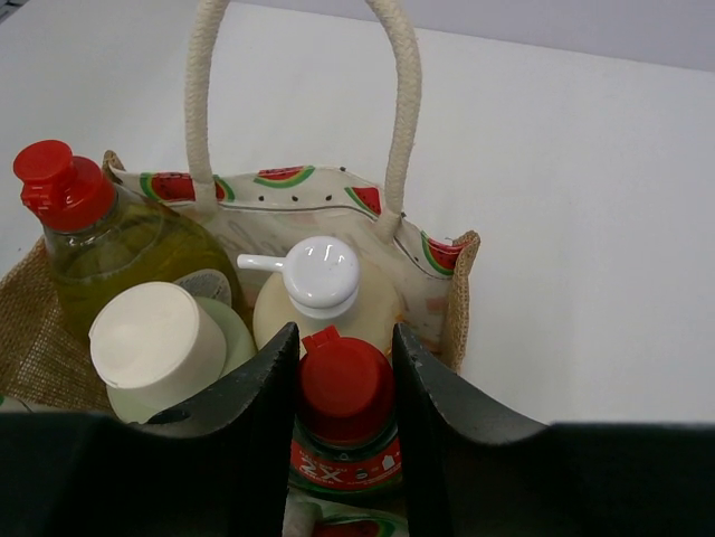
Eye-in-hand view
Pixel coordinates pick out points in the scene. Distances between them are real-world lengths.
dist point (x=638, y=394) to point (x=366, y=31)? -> 493 mm
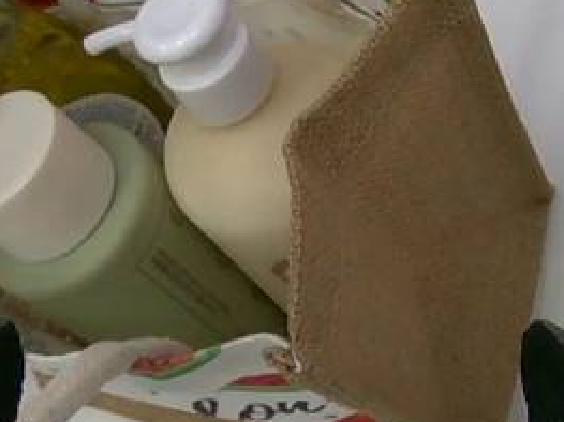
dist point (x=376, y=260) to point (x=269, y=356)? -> 76 mm
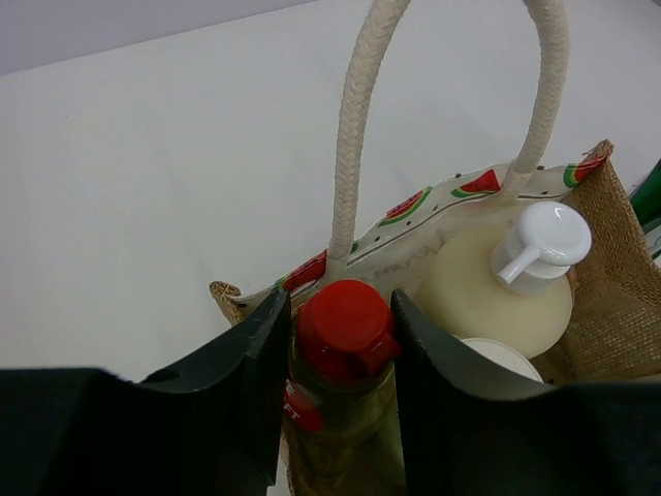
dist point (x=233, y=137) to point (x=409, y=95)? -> 198 mm
